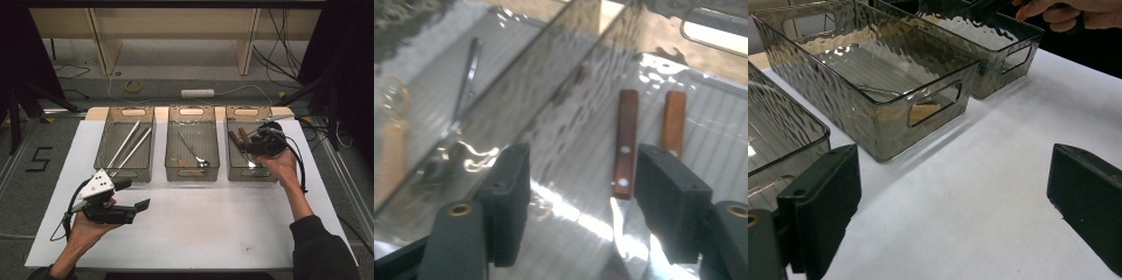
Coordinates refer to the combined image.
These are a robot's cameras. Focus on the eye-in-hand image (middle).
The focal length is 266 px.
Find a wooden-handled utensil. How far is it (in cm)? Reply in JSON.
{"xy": [393, 156], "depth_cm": 22.0}
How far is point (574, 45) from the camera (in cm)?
23.2
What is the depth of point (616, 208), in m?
0.192
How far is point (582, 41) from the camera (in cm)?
24.3
